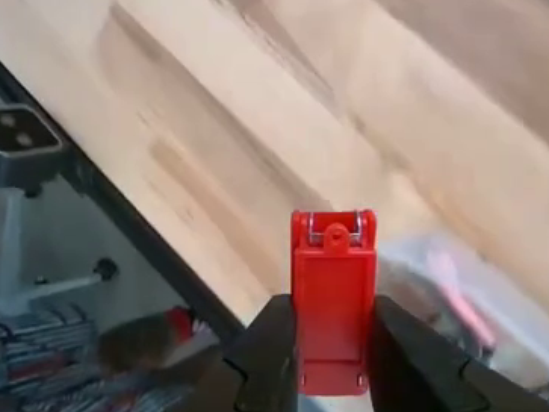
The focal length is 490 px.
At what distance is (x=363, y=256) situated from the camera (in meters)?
0.097

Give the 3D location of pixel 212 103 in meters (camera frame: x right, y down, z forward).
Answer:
(-0.034, -0.057, 0.281)

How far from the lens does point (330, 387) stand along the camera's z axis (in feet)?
0.329

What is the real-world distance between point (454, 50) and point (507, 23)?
0.075 ft

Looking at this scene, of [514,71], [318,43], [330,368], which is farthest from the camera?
[318,43]

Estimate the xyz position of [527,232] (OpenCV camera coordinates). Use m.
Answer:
(0.112, 0.012, 0.213)

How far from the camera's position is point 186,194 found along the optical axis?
0.989 ft

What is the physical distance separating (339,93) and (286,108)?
30 millimetres

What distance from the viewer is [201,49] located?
27.7 cm

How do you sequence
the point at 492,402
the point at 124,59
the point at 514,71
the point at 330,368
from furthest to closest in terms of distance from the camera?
1. the point at 124,59
2. the point at 514,71
3. the point at 330,368
4. the point at 492,402

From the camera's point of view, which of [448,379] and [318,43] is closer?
[448,379]

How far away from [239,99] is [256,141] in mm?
25

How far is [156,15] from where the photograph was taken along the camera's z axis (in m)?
0.288

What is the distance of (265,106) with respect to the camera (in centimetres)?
26.5

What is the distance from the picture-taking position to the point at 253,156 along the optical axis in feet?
0.900

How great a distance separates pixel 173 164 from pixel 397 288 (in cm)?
15.1

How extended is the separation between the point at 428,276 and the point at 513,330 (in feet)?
0.150

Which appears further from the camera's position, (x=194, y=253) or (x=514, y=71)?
(x=194, y=253)

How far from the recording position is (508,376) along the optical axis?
22.7 centimetres

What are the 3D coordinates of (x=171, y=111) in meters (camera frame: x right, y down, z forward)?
(-0.060, -0.055, 0.295)

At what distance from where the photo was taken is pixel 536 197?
0.209m

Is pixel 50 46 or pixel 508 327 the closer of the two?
pixel 508 327
